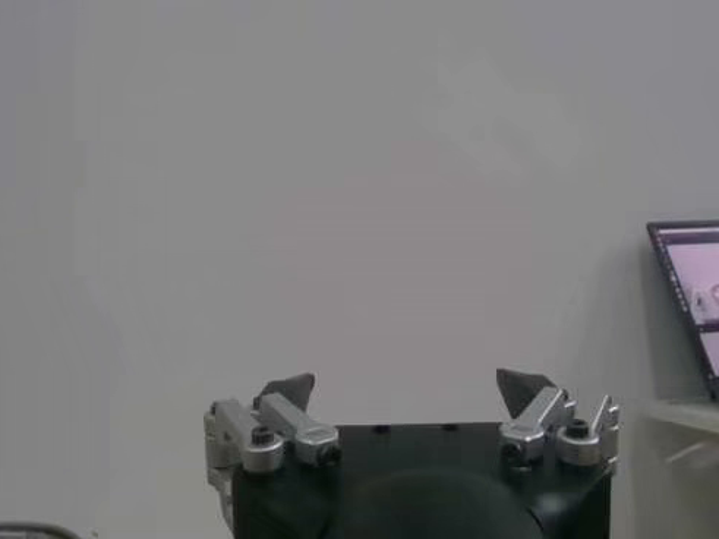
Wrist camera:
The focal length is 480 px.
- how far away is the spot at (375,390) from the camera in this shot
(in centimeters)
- 61.9 centimeters
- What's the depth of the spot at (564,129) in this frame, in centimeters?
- 68.0 centimeters
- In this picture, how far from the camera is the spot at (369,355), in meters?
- 0.623 meters
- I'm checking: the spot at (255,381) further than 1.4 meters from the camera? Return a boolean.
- false
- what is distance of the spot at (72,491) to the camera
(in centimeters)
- 58.2 centimeters
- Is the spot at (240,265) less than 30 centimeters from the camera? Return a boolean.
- false
